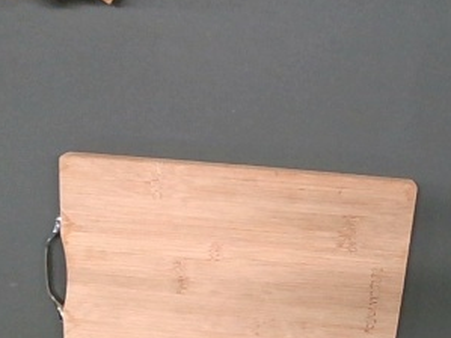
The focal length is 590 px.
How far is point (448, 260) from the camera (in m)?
0.555
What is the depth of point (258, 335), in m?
0.575
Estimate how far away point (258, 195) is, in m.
0.538
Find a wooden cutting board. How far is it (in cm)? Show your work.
Pixel: (223, 279)
Endpoints: (66, 266), (402, 295)
Span in pixels = sqrt((402 - 66)^2 + (295 - 266)^2) = 337 px
Real span: about 32.4 cm
Depth = focal length * real span / span in pixels = 590 * 32.4 / 337 = 56.7 cm
